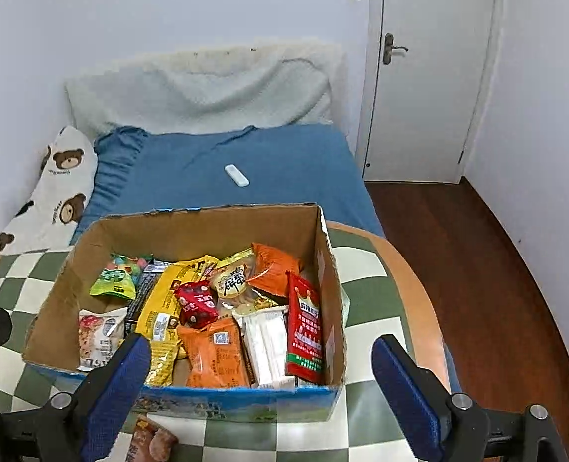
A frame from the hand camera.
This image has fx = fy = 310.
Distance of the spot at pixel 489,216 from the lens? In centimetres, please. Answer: About 167.3cm
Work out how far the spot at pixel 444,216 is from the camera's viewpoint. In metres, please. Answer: About 1.690m
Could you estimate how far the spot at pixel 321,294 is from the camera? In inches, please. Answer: About 14.2in
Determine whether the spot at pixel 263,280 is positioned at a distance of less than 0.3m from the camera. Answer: No
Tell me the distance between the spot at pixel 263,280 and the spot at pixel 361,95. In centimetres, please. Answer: About 147.0cm
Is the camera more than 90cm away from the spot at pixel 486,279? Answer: Yes
